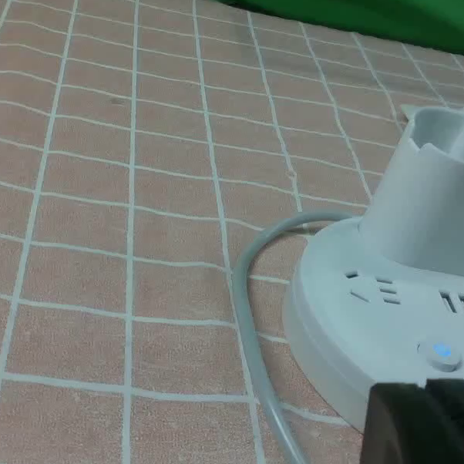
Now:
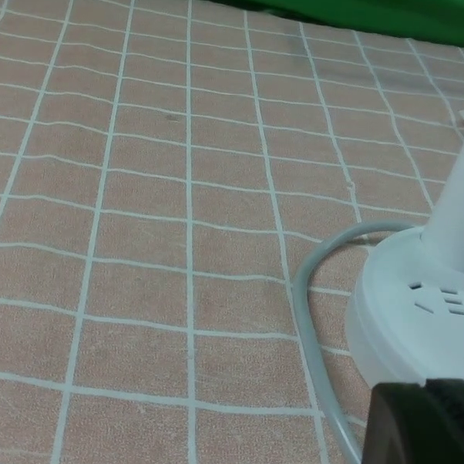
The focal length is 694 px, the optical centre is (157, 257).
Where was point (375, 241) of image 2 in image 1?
[314, 230]
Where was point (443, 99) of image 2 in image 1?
[385, 93]
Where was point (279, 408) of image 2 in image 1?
[215, 396]
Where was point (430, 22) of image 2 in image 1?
[375, 17]
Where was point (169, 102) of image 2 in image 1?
[114, 86]
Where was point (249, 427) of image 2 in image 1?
[185, 414]
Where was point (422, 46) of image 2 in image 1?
[367, 40]
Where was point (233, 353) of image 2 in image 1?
[172, 340]
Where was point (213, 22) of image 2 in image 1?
[162, 7]
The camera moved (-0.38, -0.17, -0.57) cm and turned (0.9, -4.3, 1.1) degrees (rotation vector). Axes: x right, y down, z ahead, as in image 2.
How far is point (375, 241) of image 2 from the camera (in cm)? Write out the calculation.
In image 1: (314, 230)
Lens distortion: small
With the camera's turn undone = (314, 230) rotated by (-0.9, 4.3, -1.1) degrees = (369, 237)
Shift in x = 369 - 375 = -6 px, too small to triangulate
Depth by eye ≈ 38.1 cm
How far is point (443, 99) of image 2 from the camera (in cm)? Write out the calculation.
In image 1: (385, 93)
Lens distortion: small
With the camera's turn undone = (385, 93) rotated by (-0.9, 4.3, -1.1) degrees = (440, 95)
Shift in y = 95 - 99 = -4 px, too small to triangulate
Depth by eye ≈ 55.6 cm
